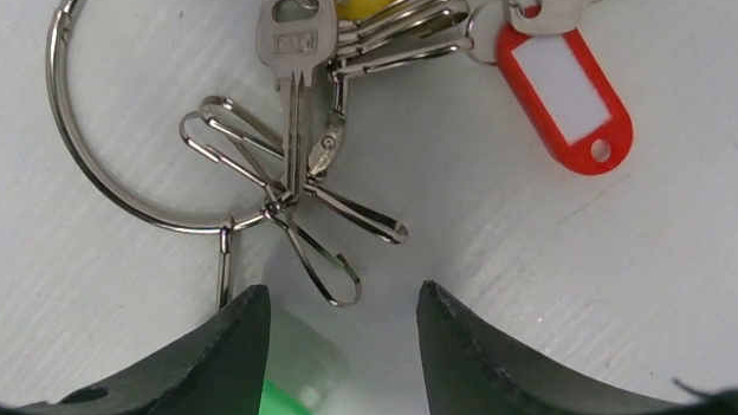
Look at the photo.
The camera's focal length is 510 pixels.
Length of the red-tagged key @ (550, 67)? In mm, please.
approx. 42 mm

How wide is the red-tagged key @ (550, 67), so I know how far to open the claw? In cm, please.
approx. 2.2 cm

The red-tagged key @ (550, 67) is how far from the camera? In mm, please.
approx. 137 mm

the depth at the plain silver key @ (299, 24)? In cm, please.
approx. 13.4 cm

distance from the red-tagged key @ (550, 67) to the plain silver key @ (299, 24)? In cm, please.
approx. 6.8 cm

